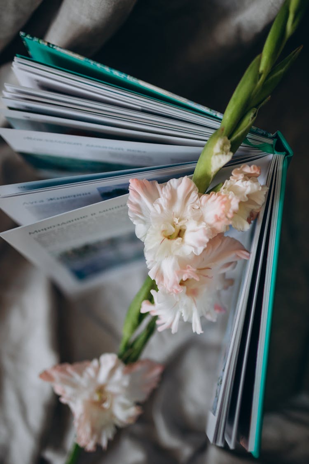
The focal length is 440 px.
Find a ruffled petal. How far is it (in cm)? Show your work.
Location: (142, 203)
Opposite edges: (138, 238), (144, 179)
Size in the image = sqrt((144 - 138)^2 + (238 - 179)^2) = 59 px
True size: about 3.2 cm
Distance = focal length * true size / size in the image = 440 * 3.2 / 59 = 23.9 cm
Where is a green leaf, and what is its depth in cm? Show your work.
Location: (136, 314)
Opposite edges: (119, 357), (149, 277)
Size in the image = sqrt((149 - 119)^2 + (357 - 277)^2) = 85 px
True size: about 5.6 cm
Distance = focal length * true size / size in the image = 440 * 5.6 / 85 = 29.0 cm
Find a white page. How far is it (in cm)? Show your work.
Location: (264, 314)
Opposite edges: (250, 450), (280, 158)
Size in the image = sqrt((280 - 250)^2 + (450 - 158)^2) = 294 px
True size: about 16.7 cm
Distance = focal length * true size / size in the image = 440 * 16.7 / 294 = 25.0 cm
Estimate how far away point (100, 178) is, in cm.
27.5
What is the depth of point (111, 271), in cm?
40.1
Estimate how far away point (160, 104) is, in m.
0.262
